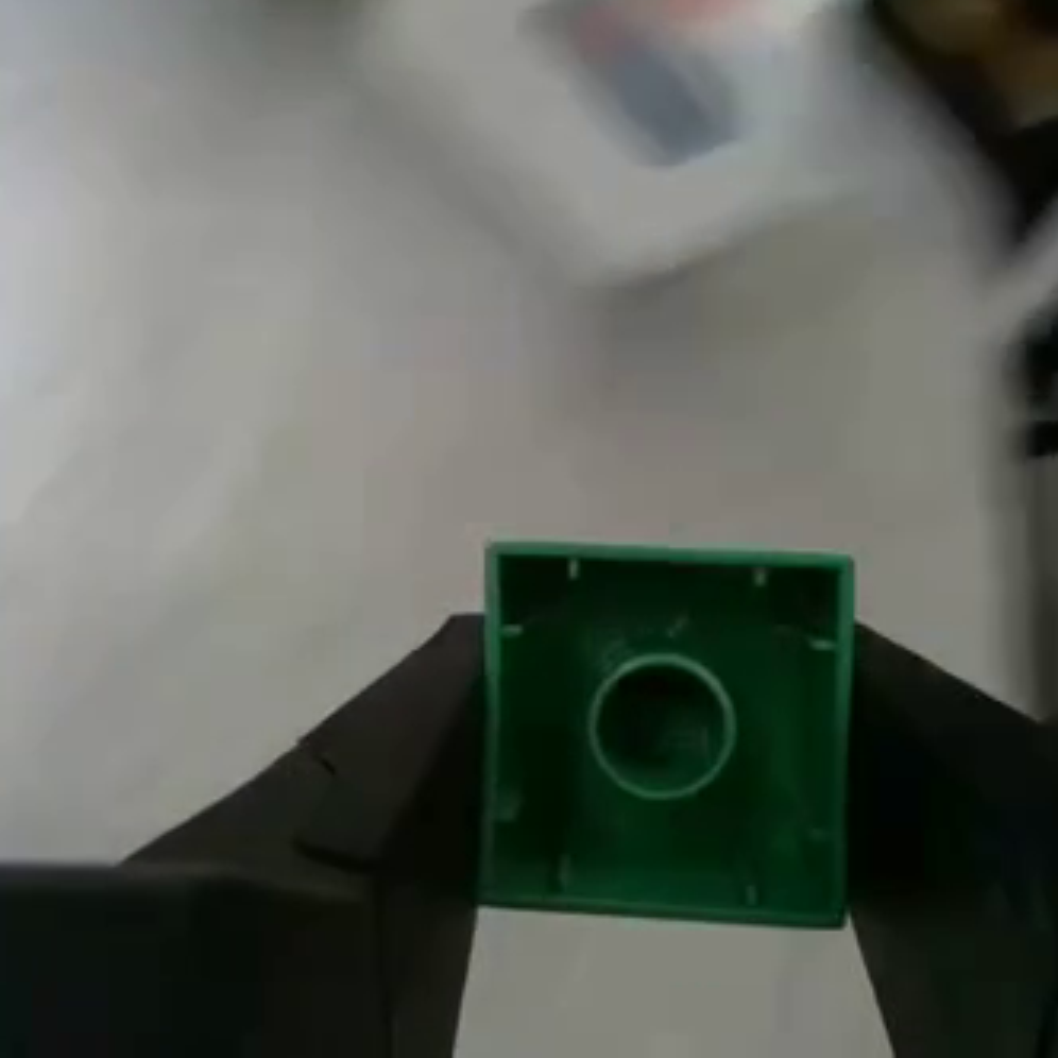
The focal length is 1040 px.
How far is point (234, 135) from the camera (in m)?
0.24
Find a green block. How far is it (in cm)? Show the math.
Position in the image: (667, 648)
Opposite edges: (659, 916), (672, 550)
Apparent size = √((672 - 659)² + (916 - 550)²) = 366 px
Physical size ≈ 3.3 cm
Depth = focal length × physical size / apparent size = 1040 × 3.3 / 366 = 9.4 cm
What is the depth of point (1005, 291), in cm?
56.5
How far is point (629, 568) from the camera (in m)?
0.10
